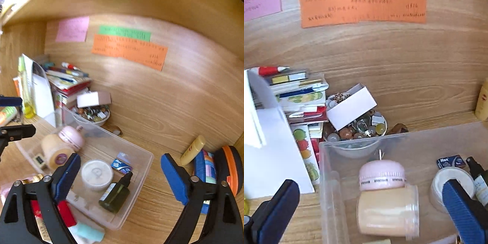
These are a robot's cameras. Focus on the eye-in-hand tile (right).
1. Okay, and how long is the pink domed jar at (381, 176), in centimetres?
5.7 centimetres
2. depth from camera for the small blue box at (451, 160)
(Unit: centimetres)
30.0 centimetres
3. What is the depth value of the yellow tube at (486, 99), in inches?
14.6 inches
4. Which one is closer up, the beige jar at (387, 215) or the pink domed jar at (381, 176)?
The beige jar
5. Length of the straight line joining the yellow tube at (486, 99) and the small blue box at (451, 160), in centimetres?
18.9 centimetres
